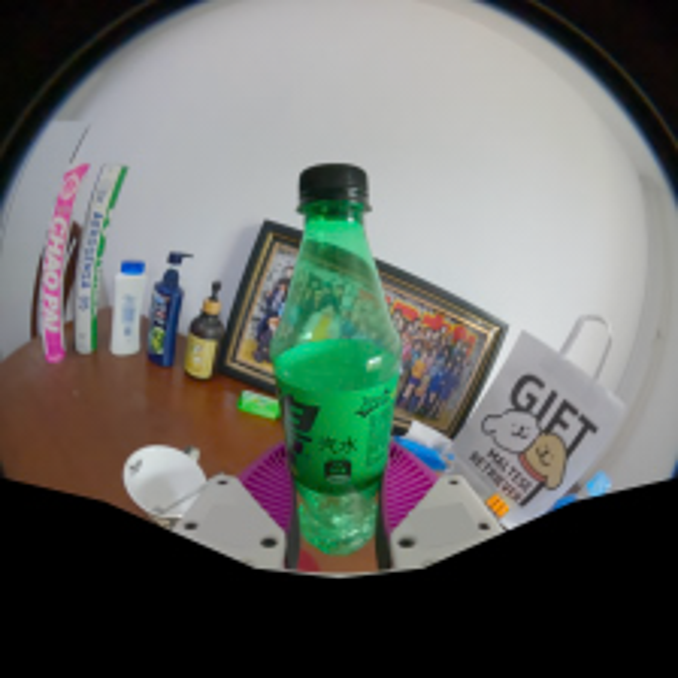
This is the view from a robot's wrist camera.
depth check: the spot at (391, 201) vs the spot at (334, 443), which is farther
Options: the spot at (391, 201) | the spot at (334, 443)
the spot at (391, 201)
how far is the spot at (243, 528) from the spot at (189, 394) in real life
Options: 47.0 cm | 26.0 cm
47.0 cm
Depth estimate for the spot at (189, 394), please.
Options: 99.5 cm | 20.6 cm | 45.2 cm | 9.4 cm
45.2 cm
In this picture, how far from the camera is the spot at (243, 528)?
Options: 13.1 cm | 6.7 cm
6.7 cm
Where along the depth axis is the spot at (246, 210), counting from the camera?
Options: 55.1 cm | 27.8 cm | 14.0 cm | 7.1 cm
55.1 cm
